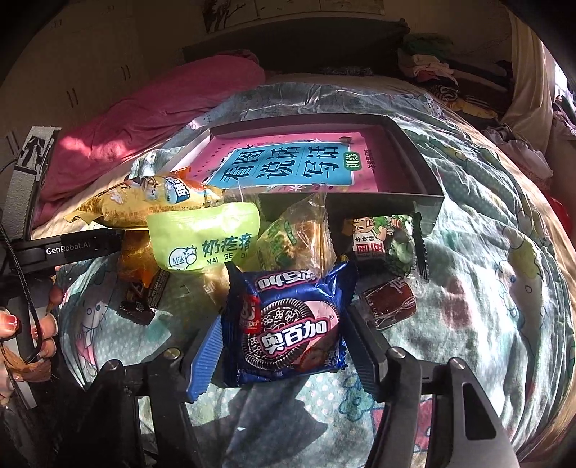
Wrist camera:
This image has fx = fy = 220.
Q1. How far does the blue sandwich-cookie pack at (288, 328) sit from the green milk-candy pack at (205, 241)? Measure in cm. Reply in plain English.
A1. Close to 6.9 cm.

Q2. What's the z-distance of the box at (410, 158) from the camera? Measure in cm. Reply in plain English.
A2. It's roughly 19.7 cm from the lens.

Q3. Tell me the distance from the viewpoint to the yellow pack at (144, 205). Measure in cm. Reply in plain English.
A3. It's roughly 10.9 cm from the lens.

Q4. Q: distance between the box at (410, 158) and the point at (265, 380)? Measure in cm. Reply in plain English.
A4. Roughly 24.3 cm.

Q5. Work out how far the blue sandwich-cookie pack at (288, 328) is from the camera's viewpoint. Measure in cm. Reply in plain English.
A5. Estimated at 10.1 cm.

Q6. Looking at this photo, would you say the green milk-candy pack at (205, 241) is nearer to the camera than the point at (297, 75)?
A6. yes

